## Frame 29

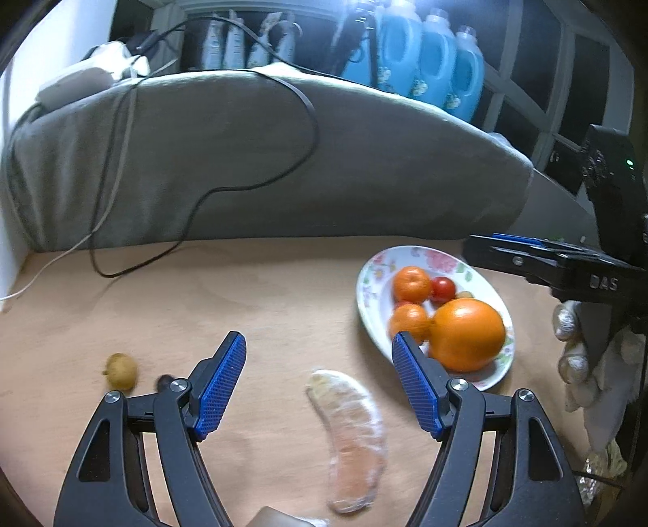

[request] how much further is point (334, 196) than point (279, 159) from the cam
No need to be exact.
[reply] 5 cm
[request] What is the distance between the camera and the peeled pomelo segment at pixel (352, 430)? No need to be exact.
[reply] 14 cm
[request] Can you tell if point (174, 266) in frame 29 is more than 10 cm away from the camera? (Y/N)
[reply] Y
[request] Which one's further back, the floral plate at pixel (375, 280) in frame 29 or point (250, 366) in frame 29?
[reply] the floral plate at pixel (375, 280) in frame 29
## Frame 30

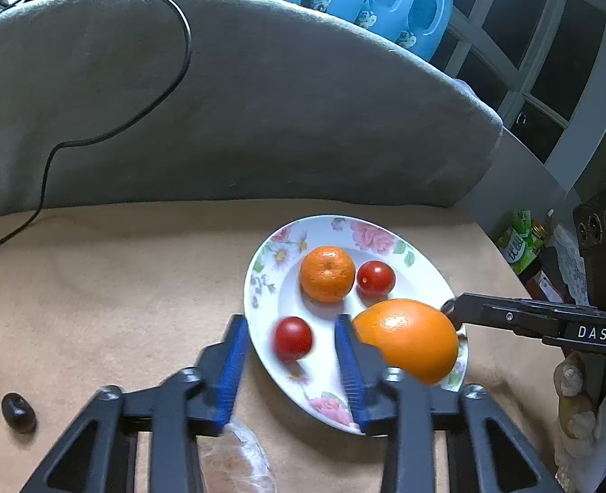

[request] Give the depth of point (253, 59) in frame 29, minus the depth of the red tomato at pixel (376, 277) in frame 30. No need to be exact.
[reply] 27 cm
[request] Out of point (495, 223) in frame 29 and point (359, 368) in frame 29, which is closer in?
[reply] point (359, 368) in frame 29
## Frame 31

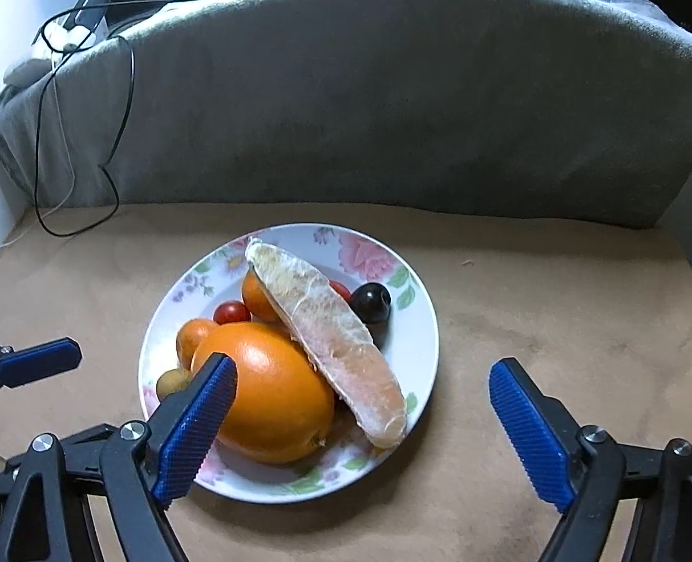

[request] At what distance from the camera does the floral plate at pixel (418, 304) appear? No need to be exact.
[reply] 19 cm
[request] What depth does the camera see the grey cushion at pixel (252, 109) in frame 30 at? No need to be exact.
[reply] 20 cm
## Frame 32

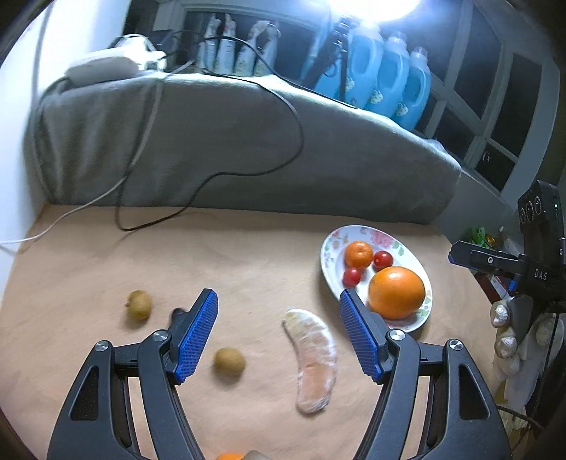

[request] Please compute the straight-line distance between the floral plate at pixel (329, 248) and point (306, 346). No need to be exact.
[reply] 13 cm
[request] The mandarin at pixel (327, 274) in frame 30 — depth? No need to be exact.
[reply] 19 cm
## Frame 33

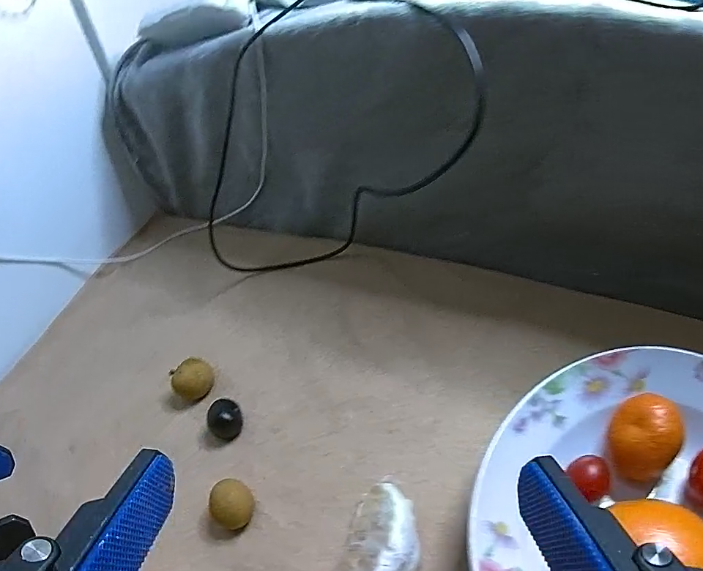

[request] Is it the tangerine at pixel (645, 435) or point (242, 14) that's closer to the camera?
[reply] the tangerine at pixel (645, 435)
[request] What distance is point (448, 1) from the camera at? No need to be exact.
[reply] 21 cm
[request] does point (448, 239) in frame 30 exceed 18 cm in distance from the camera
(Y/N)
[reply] Y
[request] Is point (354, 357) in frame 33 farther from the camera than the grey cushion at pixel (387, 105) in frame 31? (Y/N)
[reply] Y
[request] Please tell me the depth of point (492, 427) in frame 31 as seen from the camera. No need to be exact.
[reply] 17 cm
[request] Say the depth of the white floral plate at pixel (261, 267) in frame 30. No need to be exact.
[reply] 18 cm
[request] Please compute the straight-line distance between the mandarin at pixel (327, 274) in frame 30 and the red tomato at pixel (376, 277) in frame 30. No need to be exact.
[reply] 5 cm
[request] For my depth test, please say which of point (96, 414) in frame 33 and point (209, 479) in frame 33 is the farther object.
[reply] point (96, 414) in frame 33
